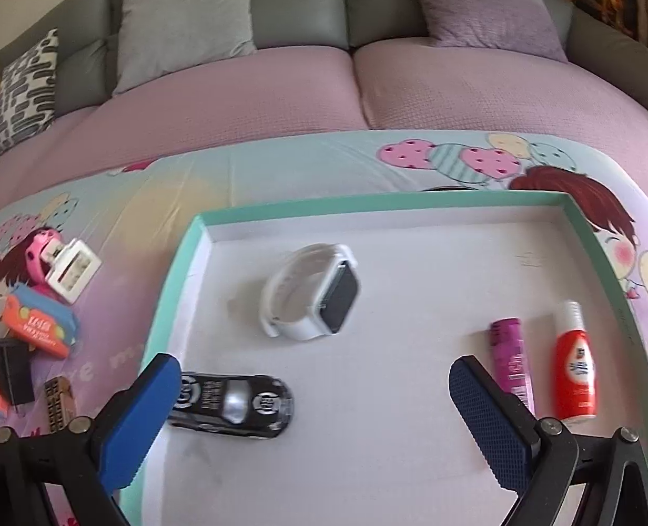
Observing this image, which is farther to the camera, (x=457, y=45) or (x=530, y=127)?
(x=457, y=45)

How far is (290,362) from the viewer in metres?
0.177

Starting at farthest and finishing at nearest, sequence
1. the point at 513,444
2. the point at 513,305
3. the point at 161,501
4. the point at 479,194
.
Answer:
1. the point at 479,194
2. the point at 513,305
3. the point at 161,501
4. the point at 513,444

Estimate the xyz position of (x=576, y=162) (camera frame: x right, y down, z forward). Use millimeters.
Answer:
(282, -111, 267)

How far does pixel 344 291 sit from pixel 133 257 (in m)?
0.194

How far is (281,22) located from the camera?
2.203ft

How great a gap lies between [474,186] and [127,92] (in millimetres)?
822

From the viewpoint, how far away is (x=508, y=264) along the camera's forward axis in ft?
0.655

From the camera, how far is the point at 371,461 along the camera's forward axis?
0.455 feet

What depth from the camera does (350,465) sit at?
0.455 ft

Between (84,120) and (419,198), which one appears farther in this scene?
(84,120)

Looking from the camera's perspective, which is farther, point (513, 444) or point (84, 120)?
point (84, 120)

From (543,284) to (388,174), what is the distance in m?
0.159

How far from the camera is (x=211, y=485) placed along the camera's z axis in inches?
5.35

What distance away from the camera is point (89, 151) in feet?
1.471

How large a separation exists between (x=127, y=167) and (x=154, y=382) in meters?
0.399

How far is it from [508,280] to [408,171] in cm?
13.4

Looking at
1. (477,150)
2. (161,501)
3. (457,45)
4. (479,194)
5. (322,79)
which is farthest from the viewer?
(457,45)

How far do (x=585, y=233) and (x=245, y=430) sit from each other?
0.841 ft

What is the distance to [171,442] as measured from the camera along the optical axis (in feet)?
0.496

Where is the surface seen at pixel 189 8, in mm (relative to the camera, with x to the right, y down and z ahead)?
(-326, -634, 565)

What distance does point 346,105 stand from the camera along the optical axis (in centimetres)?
44.4

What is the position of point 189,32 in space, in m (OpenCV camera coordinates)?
(-0.320, -0.560, 0.589)
